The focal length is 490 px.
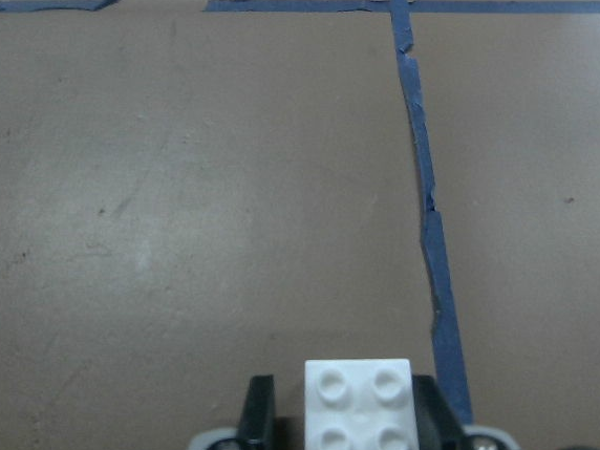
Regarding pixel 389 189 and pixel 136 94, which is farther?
pixel 136 94

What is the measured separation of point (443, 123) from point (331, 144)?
0.05m

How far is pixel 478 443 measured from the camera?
0.364 feet

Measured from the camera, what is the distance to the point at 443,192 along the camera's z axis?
204 millimetres

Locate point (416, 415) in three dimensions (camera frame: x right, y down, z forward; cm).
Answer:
(3.4, 5.5, 14.1)

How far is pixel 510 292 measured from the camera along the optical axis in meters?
0.18

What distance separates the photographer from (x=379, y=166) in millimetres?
211

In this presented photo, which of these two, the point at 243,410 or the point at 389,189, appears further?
the point at 389,189

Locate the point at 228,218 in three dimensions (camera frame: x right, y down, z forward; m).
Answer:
(-0.029, -0.003, 0.198)

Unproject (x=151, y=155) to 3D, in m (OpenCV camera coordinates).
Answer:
(-0.065, -0.030, 0.215)

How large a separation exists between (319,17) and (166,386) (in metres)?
0.20

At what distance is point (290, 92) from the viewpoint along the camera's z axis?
234 millimetres

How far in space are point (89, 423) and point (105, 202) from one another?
0.09 metres

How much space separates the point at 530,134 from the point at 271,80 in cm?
12.3

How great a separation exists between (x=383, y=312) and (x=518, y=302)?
0.05m

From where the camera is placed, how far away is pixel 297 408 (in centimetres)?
16.1

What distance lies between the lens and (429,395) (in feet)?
0.46

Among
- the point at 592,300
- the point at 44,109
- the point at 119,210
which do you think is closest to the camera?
the point at 592,300

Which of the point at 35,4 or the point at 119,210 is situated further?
the point at 35,4

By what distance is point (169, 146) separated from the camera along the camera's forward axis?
218 millimetres

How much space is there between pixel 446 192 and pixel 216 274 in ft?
0.33

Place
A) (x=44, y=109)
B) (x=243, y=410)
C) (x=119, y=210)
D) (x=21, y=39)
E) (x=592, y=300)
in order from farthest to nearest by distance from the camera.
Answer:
(x=21, y=39), (x=44, y=109), (x=119, y=210), (x=592, y=300), (x=243, y=410)

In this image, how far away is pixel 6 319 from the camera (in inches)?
6.98
